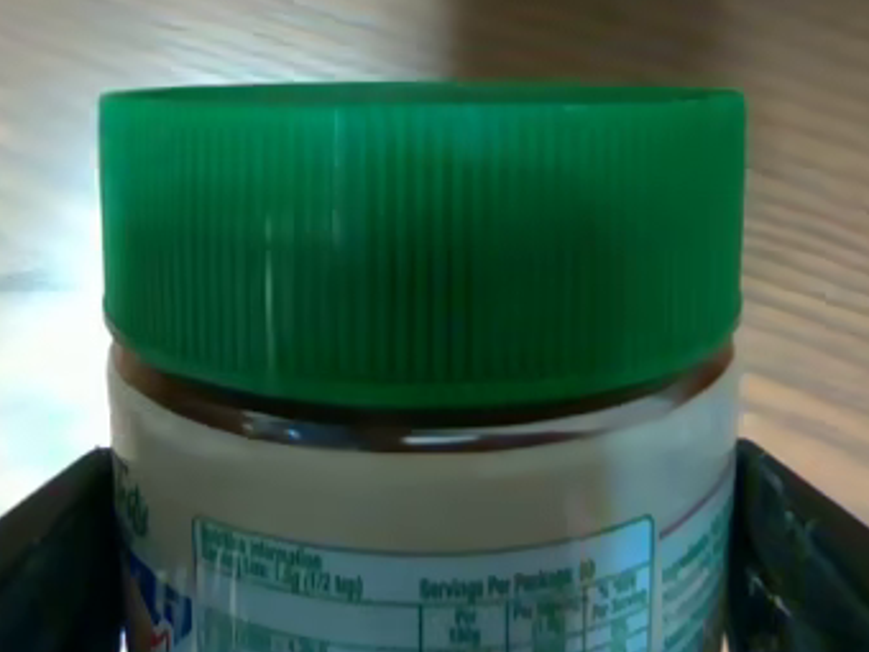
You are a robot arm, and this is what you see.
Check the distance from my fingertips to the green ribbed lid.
1.9 inches

